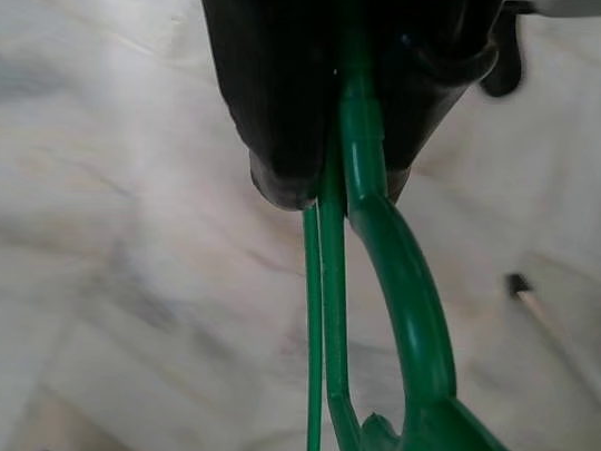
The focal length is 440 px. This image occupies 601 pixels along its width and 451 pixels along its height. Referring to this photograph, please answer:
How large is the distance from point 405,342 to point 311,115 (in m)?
0.036

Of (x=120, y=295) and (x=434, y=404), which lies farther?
(x=120, y=295)

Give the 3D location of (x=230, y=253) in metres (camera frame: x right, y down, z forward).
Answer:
(-0.099, 0.040, 0.623)

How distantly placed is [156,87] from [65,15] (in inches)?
5.88

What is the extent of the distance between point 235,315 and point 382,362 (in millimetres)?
230

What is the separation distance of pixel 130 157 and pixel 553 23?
24.47 inches

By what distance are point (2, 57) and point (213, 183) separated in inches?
12.67

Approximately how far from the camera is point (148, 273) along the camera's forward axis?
611mm

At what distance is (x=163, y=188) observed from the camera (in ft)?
1.988

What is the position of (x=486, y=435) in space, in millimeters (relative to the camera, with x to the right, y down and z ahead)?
(26, 29, 61)

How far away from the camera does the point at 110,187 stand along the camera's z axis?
0.597 meters

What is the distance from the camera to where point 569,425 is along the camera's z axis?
2.512 ft

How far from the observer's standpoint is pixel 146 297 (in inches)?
24.12

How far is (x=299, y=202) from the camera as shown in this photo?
0.275ft

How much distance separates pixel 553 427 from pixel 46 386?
821 mm

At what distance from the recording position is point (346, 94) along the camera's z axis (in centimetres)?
6.4

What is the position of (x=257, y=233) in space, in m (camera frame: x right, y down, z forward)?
(-0.062, 0.011, 0.626)

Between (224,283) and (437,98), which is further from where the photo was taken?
(224,283)

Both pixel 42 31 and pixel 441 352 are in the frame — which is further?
pixel 42 31

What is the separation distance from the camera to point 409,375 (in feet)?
0.216

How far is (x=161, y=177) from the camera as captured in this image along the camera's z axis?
23.80 inches
